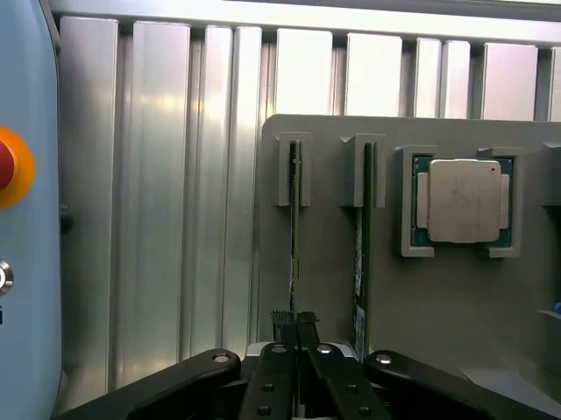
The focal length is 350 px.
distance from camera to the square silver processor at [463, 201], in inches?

approx. 7.0 inches

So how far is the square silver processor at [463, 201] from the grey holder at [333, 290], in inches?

approx. 3.2 inches

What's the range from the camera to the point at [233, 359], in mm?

approx. 99 millimeters

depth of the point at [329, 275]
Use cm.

approx. 18.9 centimeters

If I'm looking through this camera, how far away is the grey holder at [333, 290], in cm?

approx. 18.9 centimeters

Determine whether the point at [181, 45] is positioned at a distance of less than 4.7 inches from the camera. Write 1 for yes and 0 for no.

0

